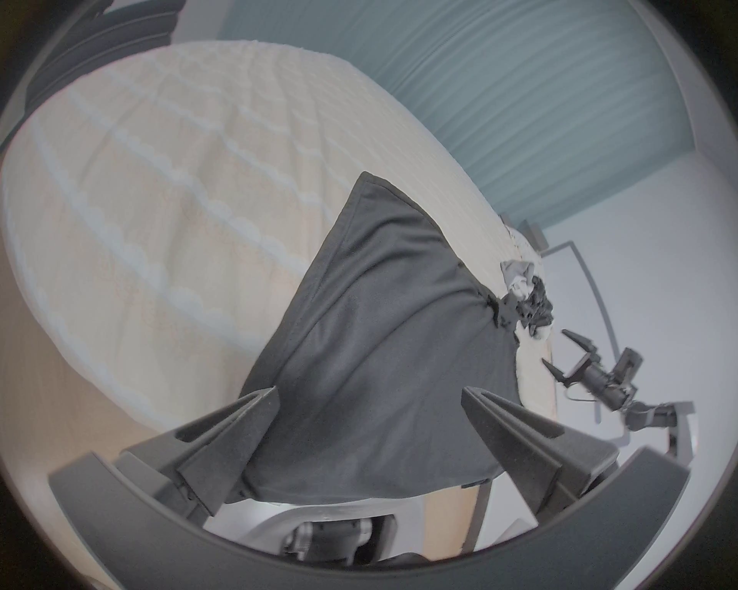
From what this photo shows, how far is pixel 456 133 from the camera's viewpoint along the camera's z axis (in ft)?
3.65

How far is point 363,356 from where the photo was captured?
0.17 m

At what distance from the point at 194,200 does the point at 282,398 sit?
16.6 centimetres

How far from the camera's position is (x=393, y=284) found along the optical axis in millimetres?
223

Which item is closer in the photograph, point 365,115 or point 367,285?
point 367,285

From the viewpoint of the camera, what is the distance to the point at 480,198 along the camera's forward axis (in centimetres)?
98.5

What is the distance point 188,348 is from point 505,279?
82.4 cm

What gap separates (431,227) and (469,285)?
13.5 centimetres

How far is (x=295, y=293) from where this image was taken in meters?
0.16

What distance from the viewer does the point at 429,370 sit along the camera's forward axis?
0.22 meters

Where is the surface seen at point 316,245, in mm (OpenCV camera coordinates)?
(-49, -47, 183)

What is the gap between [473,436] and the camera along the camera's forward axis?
0.760 feet

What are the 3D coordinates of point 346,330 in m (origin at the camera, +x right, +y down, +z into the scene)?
(-0.019, 0.031, 0.171)

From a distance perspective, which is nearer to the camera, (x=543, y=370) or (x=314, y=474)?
(x=314, y=474)

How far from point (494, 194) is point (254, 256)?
188.7 cm

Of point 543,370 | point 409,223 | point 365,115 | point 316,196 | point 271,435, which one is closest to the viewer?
point 271,435

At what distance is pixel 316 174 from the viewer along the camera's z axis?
0.696 feet

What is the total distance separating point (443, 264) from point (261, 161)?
30.0 cm

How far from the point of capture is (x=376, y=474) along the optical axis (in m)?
0.14

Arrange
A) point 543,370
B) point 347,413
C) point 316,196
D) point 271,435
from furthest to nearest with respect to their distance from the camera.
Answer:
1. point 543,370
2. point 316,196
3. point 347,413
4. point 271,435

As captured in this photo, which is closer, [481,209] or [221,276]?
[221,276]

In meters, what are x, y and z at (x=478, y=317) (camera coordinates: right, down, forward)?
(0.215, 0.044, 0.356)

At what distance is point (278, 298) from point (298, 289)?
0.02m
